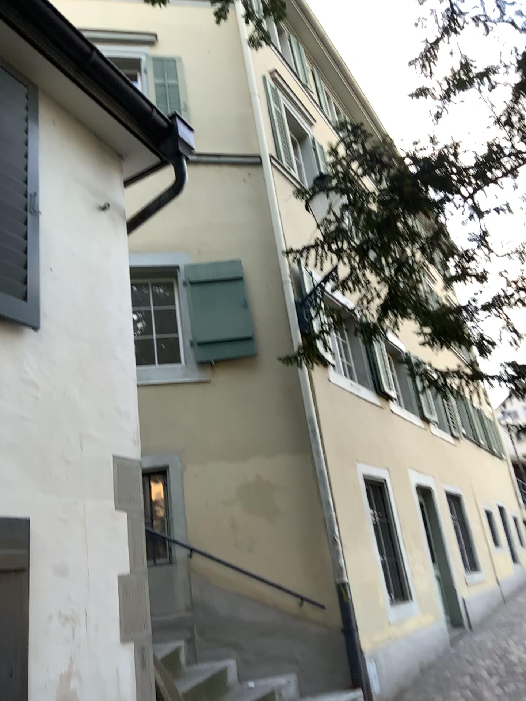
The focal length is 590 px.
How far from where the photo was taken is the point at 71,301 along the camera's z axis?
3.34m

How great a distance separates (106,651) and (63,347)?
1525mm

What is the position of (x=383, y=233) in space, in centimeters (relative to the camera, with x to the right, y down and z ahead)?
(63, -61, 309)

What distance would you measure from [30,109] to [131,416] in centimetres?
189

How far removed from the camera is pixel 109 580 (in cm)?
294

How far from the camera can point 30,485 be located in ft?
8.81

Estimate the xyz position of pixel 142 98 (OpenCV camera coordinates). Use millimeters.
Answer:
(-836, -1721, 4035)

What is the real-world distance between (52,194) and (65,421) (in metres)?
1.39

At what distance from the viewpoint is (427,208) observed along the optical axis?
3152 mm

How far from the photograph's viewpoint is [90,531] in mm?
2916

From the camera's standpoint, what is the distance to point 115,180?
4160 mm

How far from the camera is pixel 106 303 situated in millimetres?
3617

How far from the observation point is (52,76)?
11.8 ft

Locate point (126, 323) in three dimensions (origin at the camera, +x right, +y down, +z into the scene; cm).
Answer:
(-87, -16, 370)

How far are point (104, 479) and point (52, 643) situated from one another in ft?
2.73

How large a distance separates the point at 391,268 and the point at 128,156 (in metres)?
2.25

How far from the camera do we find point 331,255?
119 inches
